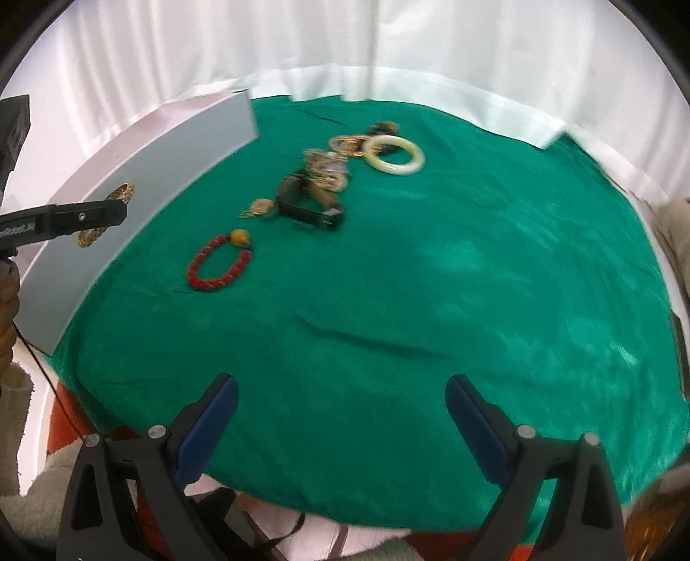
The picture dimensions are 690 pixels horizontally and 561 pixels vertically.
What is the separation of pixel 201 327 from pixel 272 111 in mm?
528

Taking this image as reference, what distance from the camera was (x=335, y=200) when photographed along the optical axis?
0.843 ft

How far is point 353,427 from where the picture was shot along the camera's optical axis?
0.526 feet

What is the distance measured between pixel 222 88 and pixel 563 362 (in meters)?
0.897

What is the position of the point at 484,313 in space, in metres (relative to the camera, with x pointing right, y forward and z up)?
(0.122, 0.201, -0.014)

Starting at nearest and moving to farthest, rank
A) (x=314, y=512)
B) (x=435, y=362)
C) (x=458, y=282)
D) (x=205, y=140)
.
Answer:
(x=314, y=512)
(x=435, y=362)
(x=458, y=282)
(x=205, y=140)

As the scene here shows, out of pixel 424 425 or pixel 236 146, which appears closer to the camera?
pixel 424 425

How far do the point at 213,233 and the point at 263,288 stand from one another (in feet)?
0.352

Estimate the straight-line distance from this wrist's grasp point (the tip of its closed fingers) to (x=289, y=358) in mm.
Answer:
70

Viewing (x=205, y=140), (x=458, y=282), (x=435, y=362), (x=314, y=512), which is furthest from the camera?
(x=205, y=140)

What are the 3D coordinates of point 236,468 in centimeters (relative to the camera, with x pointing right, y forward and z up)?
(-7.2, 14.5, -11.7)

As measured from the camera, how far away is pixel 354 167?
12.58 inches

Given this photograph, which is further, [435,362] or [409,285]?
[409,285]

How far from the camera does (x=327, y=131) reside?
0.395 metres

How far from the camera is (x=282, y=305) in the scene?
212mm

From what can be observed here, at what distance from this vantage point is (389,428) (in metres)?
0.159

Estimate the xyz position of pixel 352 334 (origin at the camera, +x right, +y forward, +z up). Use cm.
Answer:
(0.9, 19.6, -2.7)

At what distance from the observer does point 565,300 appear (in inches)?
7.97

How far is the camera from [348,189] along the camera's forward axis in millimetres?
294

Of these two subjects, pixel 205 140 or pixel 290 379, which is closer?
pixel 290 379

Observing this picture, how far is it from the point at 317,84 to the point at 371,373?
64.6cm

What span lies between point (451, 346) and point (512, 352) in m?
0.057

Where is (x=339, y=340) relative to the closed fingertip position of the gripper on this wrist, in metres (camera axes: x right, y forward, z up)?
(-0.002, 0.065, 0.005)

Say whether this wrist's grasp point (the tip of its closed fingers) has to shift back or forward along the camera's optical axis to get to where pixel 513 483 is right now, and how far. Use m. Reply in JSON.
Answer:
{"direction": "back", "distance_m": 0.086}

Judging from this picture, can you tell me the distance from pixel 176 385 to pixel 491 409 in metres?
0.213

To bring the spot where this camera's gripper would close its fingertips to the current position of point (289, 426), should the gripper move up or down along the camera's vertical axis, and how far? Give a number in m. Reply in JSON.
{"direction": "down", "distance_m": 0.050}

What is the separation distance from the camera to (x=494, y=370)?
0.572 ft
